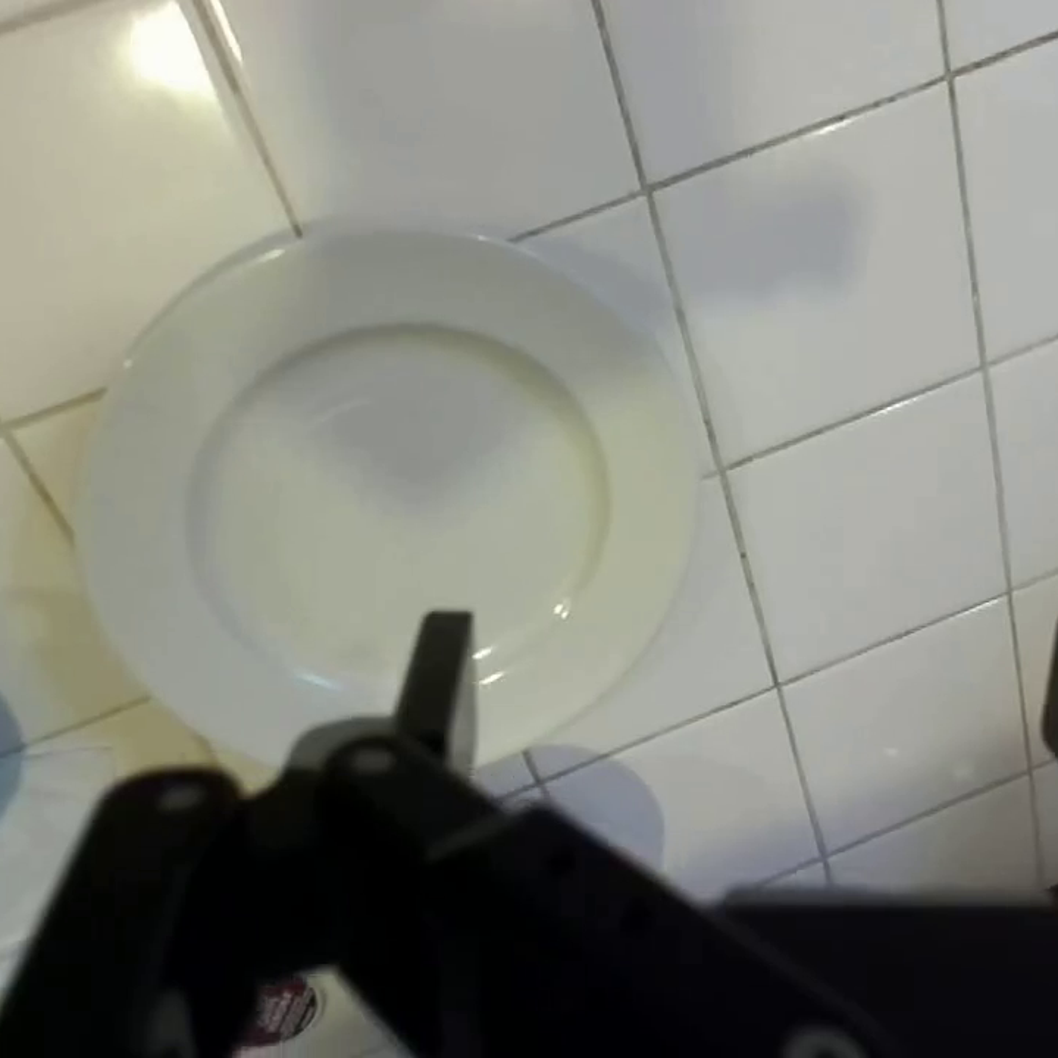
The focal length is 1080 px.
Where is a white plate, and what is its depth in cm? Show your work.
Position in the image: (388, 445)
Edges: (81, 497), (692, 497)
Apparent size = 692 - 81 = 611 px
Actual size: about 20.8 cm
Distance from the camera = focal length * actual size / apparent size = 1080 * 20.8 / 611 = 36.8 cm
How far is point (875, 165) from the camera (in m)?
0.372
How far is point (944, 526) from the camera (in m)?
0.449
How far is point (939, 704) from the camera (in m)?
0.495
